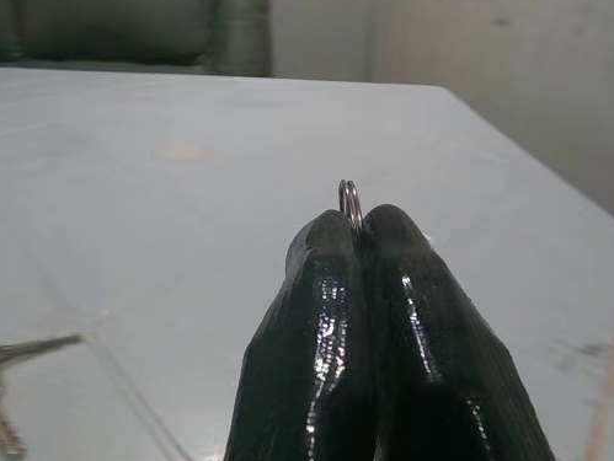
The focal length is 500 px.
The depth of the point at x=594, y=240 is 372 millimeters.
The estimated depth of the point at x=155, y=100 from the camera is 809 millimeters.
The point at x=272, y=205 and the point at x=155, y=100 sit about 513 millimeters from each other.
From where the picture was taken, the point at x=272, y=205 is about 390 millimeters away.
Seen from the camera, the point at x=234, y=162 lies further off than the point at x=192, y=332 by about 213 millimeters.
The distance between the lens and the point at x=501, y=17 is 823 millimeters.
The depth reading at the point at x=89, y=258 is 307 millimeters.
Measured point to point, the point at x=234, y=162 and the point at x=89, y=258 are 192 millimeters apart.
